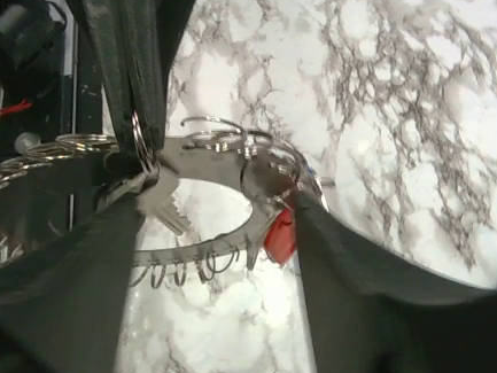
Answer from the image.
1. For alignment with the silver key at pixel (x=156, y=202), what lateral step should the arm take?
Close to 0.8 in to the left.
